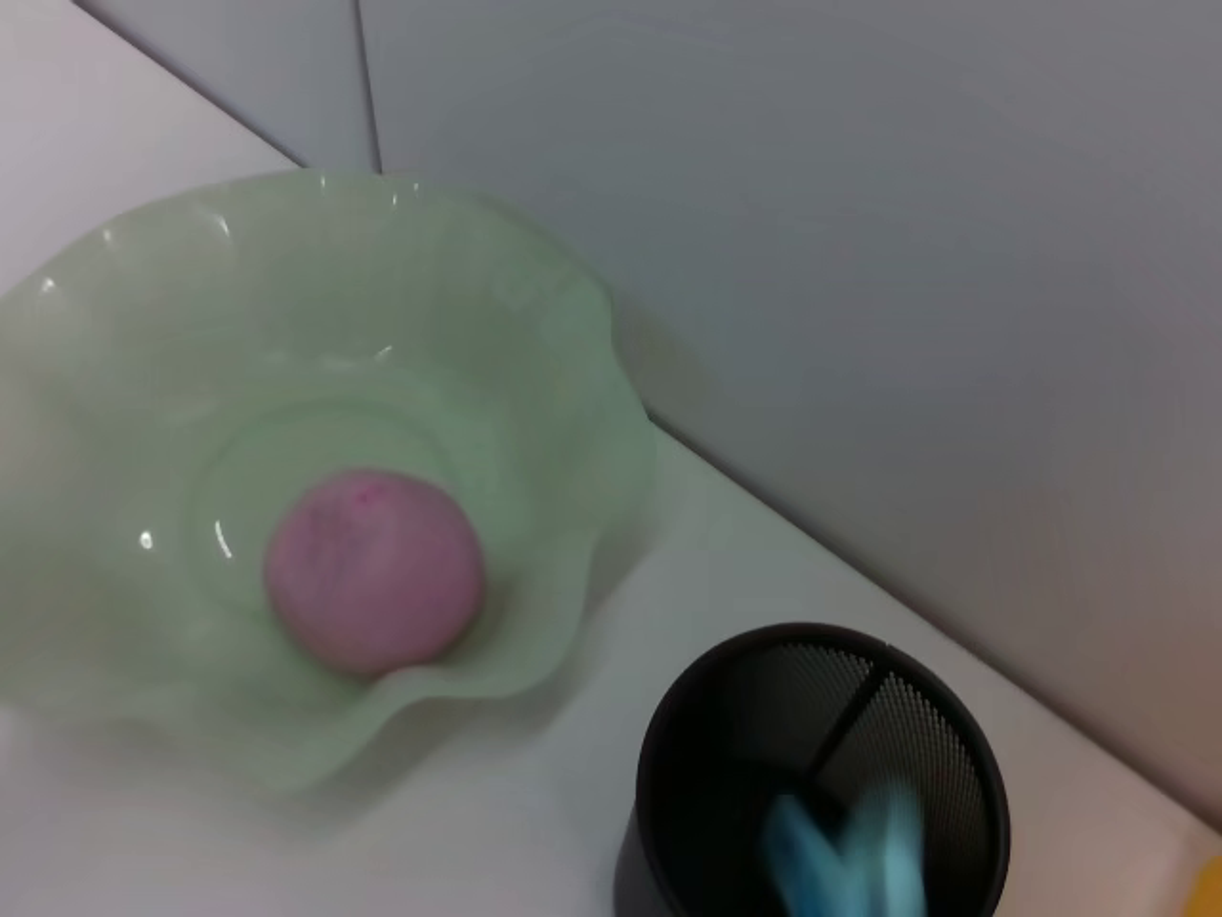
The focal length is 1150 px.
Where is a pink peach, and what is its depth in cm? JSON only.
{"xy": [373, 570], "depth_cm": 34.0}
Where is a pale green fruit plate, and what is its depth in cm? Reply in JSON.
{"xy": [115, 306], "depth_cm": 39.2}
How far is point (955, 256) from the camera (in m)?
0.29
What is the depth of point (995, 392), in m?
0.31
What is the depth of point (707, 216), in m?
0.34
